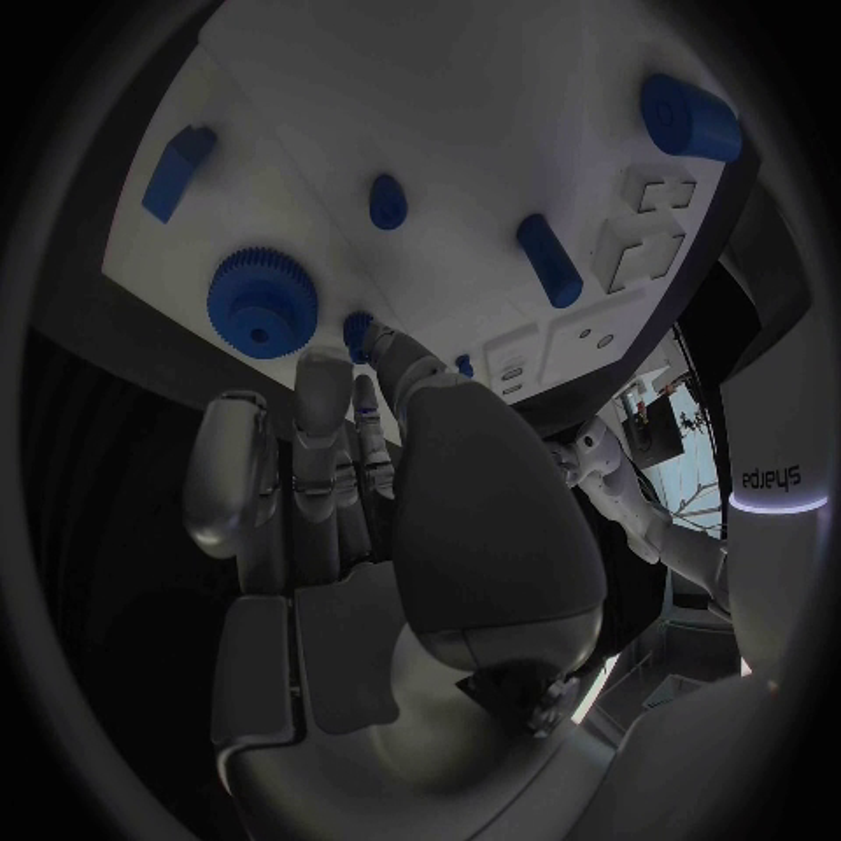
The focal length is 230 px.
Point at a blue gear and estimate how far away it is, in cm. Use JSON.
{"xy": [260, 300], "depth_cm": 9.2}
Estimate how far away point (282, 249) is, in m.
0.09
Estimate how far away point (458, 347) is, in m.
0.19
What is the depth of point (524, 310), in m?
0.17
